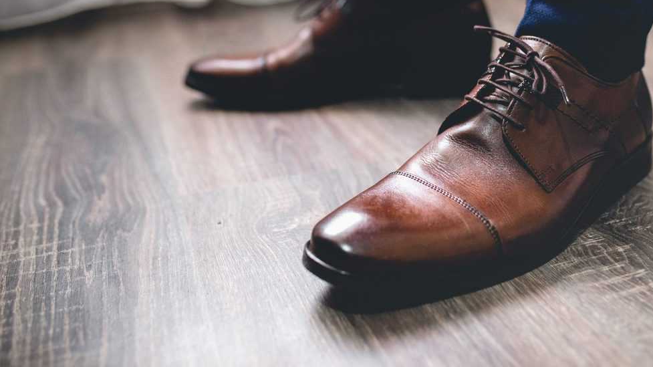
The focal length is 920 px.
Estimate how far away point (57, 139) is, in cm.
84.9
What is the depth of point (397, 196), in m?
0.603
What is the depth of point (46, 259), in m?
0.642
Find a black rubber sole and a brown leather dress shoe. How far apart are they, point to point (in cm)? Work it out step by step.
Black rubber sole: at (497, 266), depth: about 60.2 cm
Brown leather dress shoe: at (496, 174), depth: about 62.6 cm
Offset in the image plane: about 5.8 cm
Depth offset = 62.6 - 60.2 = 2.4 cm
Distance = sqrt(offset in the image plane^2 + depth offset^2) = sqrt(5.8^2 + 2.4^2) = 6.3 cm
